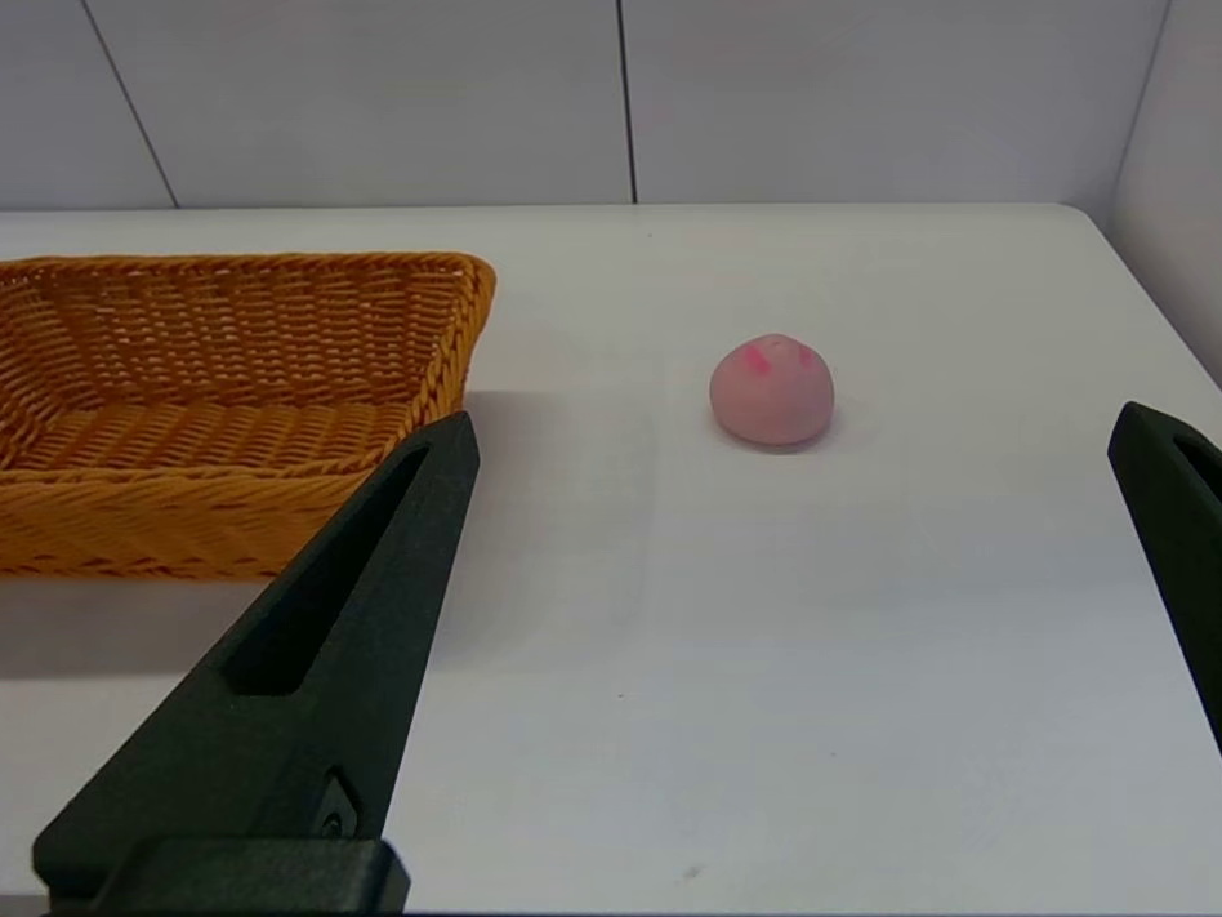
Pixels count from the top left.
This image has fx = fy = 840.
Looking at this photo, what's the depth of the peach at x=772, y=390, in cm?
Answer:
Looks like 39.9 centimeters.
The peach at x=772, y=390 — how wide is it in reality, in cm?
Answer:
6.2 centimeters wide.
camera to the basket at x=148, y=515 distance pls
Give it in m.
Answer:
It's roughly 0.304 meters from the lens.
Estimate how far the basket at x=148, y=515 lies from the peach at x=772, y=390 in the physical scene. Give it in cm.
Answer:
Best guess: 26.0 centimeters.
